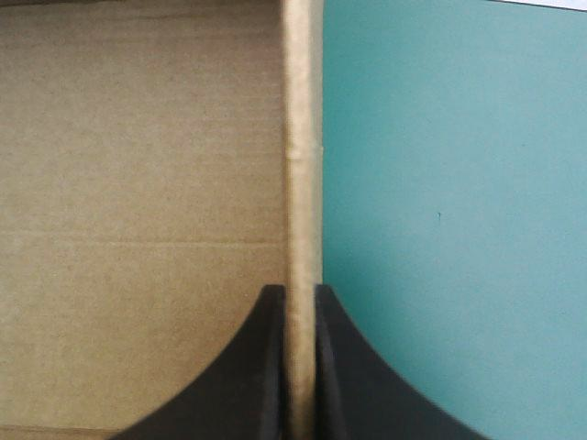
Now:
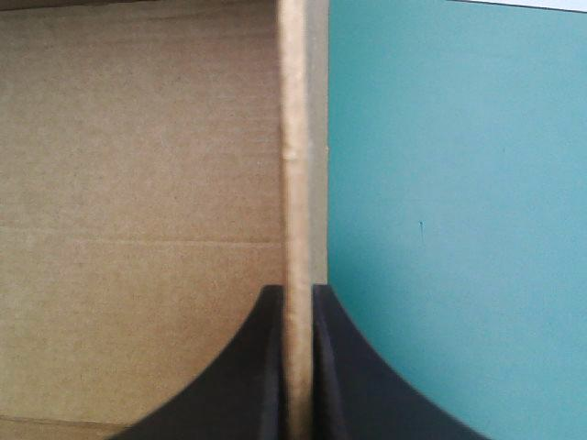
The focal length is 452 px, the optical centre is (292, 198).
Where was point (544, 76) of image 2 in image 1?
[568, 74]
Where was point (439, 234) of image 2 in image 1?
[460, 225]
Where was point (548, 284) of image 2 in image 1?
[566, 277]
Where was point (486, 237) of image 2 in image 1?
[506, 230]
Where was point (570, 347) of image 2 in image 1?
[585, 338]
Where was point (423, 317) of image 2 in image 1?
[441, 305]
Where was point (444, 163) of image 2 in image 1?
[467, 157]
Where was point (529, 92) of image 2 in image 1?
[553, 89]
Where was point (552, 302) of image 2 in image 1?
[569, 294]
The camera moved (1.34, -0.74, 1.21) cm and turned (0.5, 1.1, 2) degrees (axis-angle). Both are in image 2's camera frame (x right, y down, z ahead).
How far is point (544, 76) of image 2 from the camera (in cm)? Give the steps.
In image 1: (568, 74)
Lens distortion: small
With the camera's turn undone = (568, 74) rotated by (-0.5, -1.1, -2) degrees = (551, 70)
Shift in x = 551 - 544 = 7 px, too small to triangulate
Depth by eye ≈ 36.8 cm
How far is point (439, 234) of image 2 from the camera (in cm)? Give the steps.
In image 1: (460, 225)
Lens distortion: small
With the camera's turn undone = (460, 225) rotated by (-0.5, -1.1, -2) degrees = (451, 223)
Shift in x = 451 - 439 = 12 px
Pixels from centre = 451 - 292 = 159 px
Depth = (focal length × move right - pixels from centre × move ahead) / shift = (452 × 1.34 - 159 × 1.21) / 12 = (605.68 - 192.39) / 12 = 413.29 / 12 = 34.4 cm
